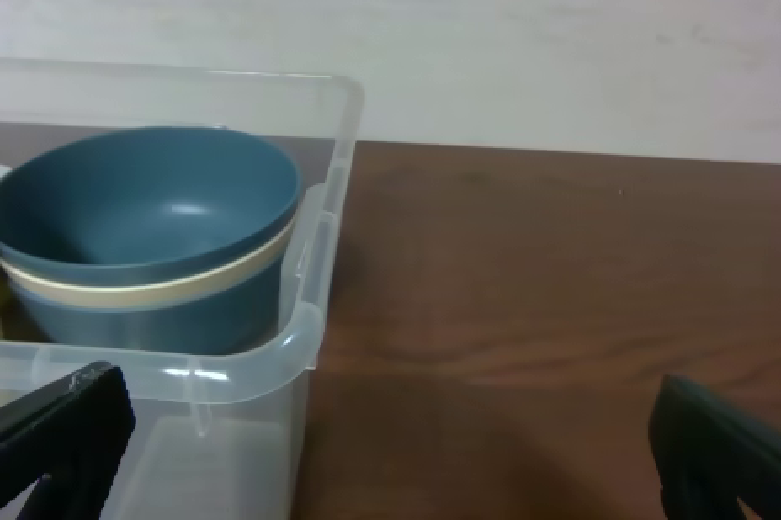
Q1. Aligning with the container near (212,453). Lateral correction? Vertical correction (cm)?
A1. left 5.8 cm, then down 8.0 cm

Q2. In this picture, the blue bowl near (142,206) is left of the gripper or right?
A2. left

